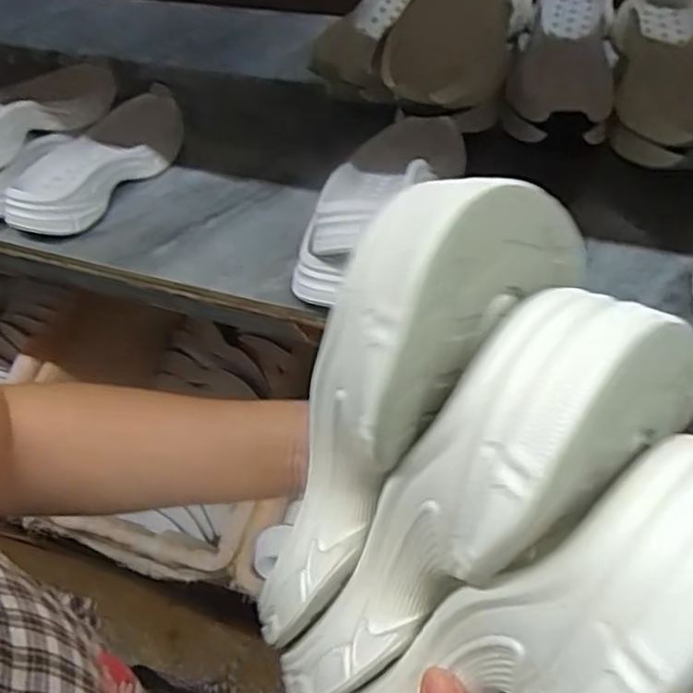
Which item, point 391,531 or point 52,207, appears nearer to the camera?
point 391,531

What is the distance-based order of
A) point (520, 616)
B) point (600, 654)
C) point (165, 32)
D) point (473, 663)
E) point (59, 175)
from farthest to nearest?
1. point (165, 32)
2. point (59, 175)
3. point (473, 663)
4. point (520, 616)
5. point (600, 654)

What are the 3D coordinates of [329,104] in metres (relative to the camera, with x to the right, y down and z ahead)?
(-0.022, -0.299, 0.867)

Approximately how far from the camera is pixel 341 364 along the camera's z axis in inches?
9.31

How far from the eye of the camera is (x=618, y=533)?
181 mm

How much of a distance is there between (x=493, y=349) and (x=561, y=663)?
0.093 meters

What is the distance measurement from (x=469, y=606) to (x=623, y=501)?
0.069 meters

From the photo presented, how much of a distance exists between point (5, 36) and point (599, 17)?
0.897 m

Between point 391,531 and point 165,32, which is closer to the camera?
point 391,531

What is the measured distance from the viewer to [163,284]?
26.19 inches

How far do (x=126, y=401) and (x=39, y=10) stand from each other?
3.481 feet

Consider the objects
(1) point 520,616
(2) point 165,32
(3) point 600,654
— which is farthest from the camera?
(2) point 165,32

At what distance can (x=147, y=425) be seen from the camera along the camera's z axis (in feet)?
1.319

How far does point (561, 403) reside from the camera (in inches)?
7.16

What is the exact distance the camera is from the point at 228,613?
144.6 centimetres

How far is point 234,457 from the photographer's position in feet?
1.295

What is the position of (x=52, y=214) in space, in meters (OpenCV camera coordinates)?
(-0.307, -0.136, 0.699)

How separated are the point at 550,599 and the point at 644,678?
0.033m

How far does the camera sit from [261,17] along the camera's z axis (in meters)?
1.120

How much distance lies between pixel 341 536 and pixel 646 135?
0.633 meters

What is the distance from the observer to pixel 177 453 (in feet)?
1.299

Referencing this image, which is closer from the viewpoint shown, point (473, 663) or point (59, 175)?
point (473, 663)

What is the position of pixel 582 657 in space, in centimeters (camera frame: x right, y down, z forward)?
(6.5, 8.5, 18.2)
